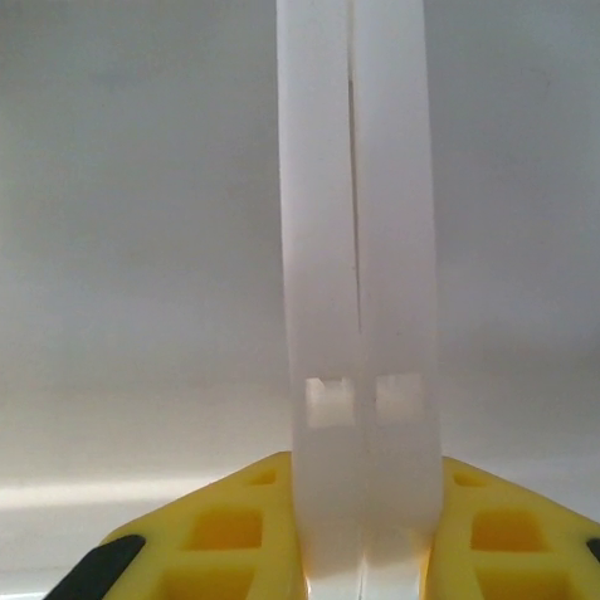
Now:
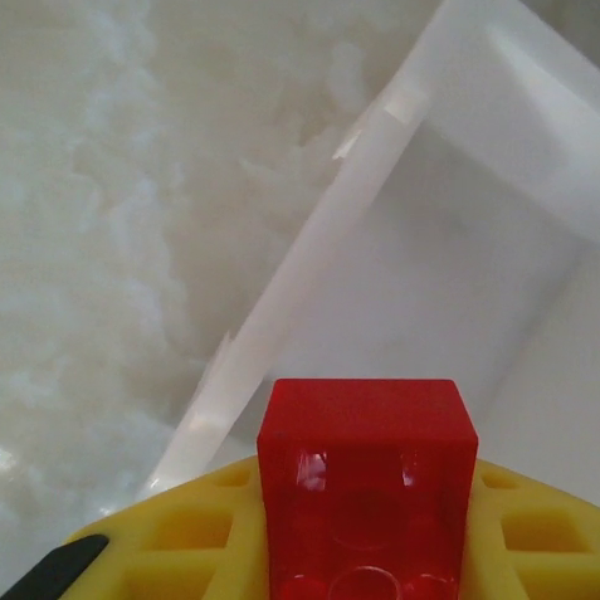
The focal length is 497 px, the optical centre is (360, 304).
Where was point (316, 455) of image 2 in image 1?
moved
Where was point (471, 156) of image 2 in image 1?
out of view
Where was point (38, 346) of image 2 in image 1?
hidden
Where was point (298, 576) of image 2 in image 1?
on the gripper
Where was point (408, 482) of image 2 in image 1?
moved
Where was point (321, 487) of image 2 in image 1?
moved
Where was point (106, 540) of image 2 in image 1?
on the gripper
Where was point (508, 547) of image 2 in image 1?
on the gripper
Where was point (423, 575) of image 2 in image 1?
on the gripper
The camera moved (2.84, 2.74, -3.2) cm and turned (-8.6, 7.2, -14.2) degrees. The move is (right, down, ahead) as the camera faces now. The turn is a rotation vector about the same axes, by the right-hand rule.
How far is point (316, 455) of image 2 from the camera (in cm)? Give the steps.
Same point in image 1: it moved, so can't triangulate
Estimated depth ≈ 6.4 cm
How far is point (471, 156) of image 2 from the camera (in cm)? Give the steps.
Same point in image 1: out of view, so can't triangulate
Estimated depth ≈ 19.2 cm
